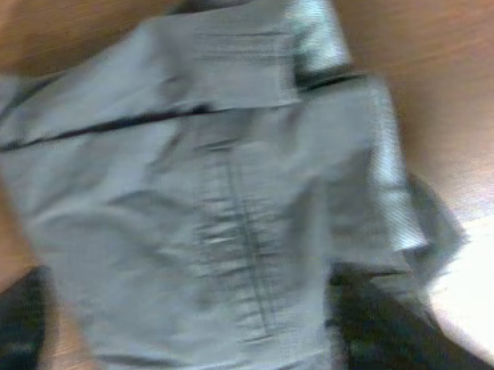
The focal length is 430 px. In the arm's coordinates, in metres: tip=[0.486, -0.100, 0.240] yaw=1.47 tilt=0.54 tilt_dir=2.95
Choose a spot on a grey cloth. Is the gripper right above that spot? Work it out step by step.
Grey cloth: at (197, 156)
Where the gripper would land: (175, 206)
Offset right in the picture: about 0.014 m
Offset up in the picture: about 0.037 m
Picture right, in the arm's axes = (cos(yaw), sin(yaw)) = (cos(1.47), sin(1.47)) = (0.101, 0.995)
Picture up, in the arm's axes = (-sin(yaw), cos(yaw)) = (-0.995, 0.101)
Move = offset right * picture right + offset up * picture up = 0.014 * (0.101, 0.995) + 0.037 * (-0.995, 0.101) = (-0.035, 0.018) m
Goal = tip + move = (0.486, -0.100) + (-0.035, 0.018) = (0.451, -0.082) m
Distance to move = sqrt((-0.035)^2 + 0.018^2) = 0.039 m
Lined up (within 0.02 m)? 0.039 >= 0.02, so no
